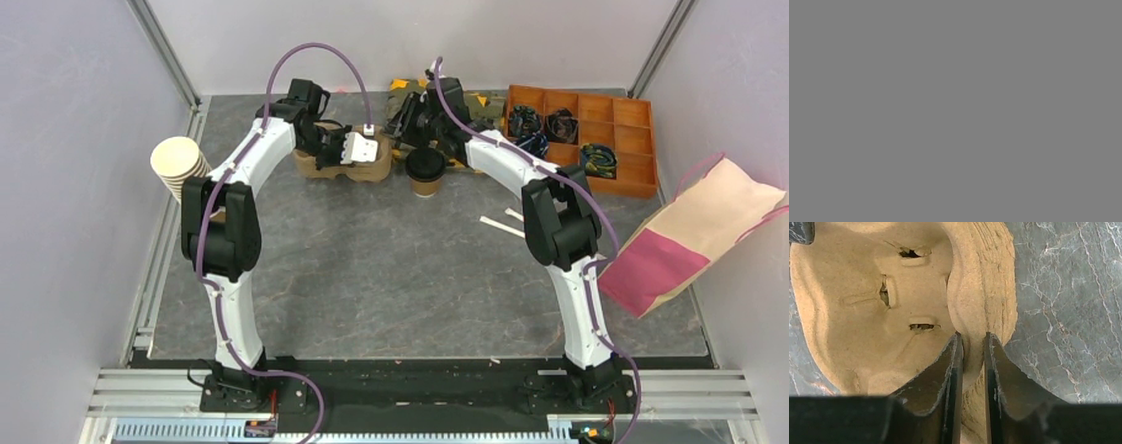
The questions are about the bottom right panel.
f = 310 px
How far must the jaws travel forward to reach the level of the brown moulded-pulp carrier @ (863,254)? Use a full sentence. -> Ignoring sideways offset, the brown moulded-pulp carrier @ (863,254) is ahead of the fingertips along the gripper's axis by 5.2 centimeters.
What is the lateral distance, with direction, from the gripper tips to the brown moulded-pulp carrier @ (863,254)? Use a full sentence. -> For the fingers to line up with the brown moulded-pulp carrier @ (863,254), the hand should shift 6.3 centimeters left.
